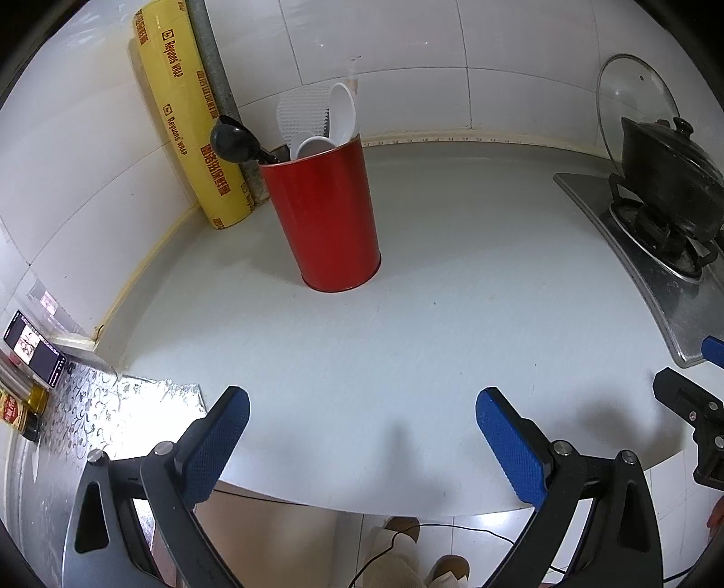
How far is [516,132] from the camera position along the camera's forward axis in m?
0.440

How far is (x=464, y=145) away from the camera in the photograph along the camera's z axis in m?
0.499

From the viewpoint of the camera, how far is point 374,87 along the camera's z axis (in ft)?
1.439

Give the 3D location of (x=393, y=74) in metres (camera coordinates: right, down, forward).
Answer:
(0.074, -0.480, 0.409)

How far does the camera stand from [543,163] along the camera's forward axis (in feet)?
1.521

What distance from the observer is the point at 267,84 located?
44.8 centimetres

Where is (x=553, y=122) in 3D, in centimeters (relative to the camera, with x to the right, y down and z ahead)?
(42.7, -41.3, 38.6)

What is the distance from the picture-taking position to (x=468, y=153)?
1.668 ft

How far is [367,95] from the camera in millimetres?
456

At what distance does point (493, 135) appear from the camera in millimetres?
461

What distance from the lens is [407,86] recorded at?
1.395 feet
